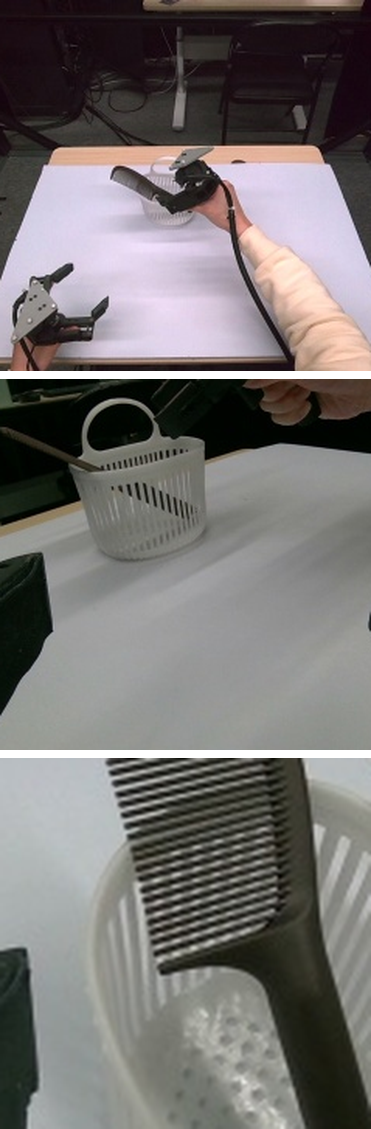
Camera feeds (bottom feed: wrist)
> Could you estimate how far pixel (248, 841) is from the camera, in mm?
I'd say 142 millimeters.
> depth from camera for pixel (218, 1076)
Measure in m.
That's 0.223 meters.
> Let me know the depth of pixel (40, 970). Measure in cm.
Roughly 25.0 centimeters from the viewpoint.
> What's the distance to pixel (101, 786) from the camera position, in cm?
Close to 30.9 centimeters.
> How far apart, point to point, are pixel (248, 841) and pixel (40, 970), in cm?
Looks like 13.2 centimeters.
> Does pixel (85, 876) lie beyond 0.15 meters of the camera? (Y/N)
Y
